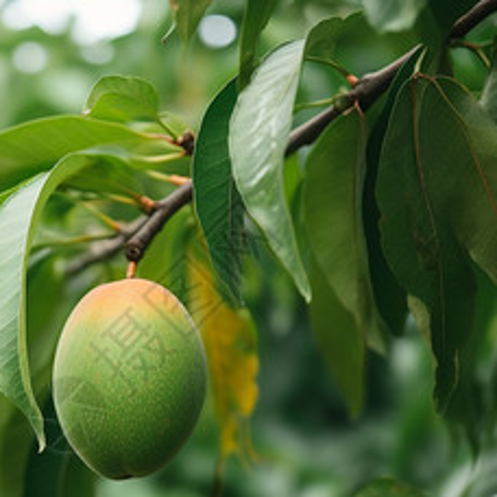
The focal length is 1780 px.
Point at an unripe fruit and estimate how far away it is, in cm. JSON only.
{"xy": [129, 378], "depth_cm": 87.0}
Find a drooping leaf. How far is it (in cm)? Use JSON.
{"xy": [423, 240], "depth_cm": 90.3}
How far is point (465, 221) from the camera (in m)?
0.905
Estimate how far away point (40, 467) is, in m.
1.123
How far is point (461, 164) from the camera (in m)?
0.900
